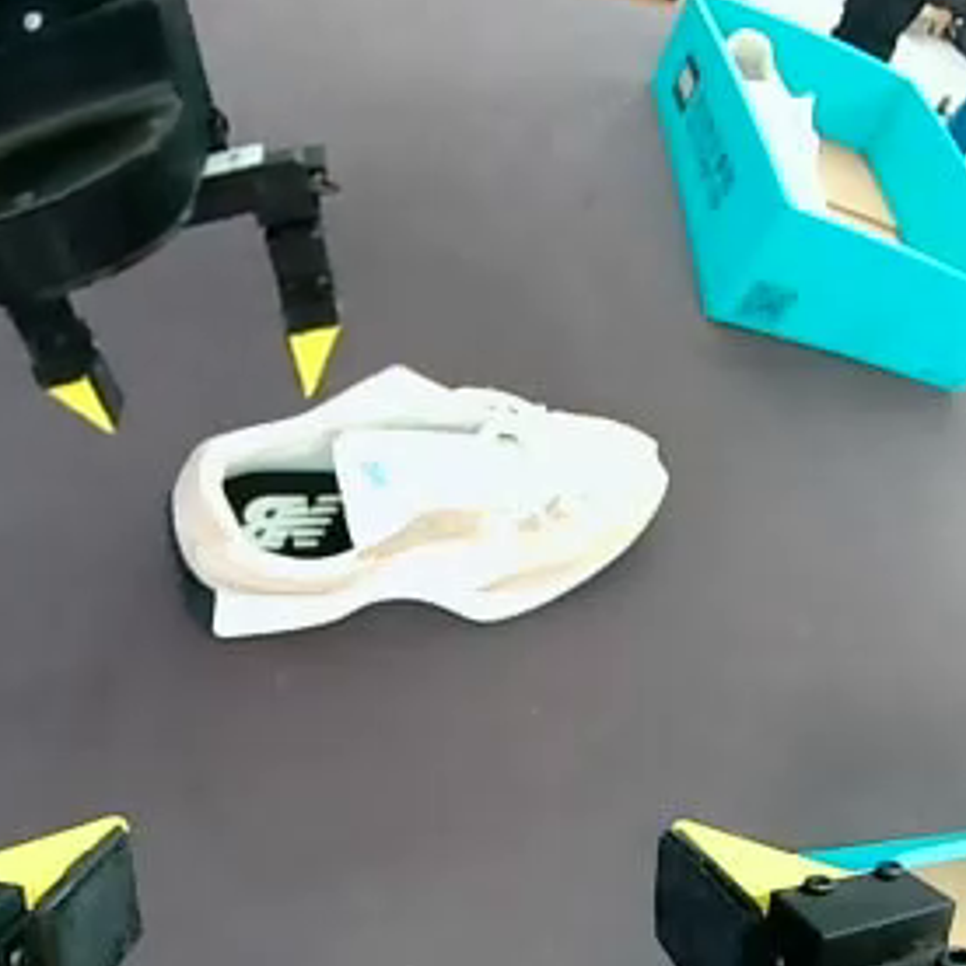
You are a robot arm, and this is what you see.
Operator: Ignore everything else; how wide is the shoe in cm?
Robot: 12.6 cm.
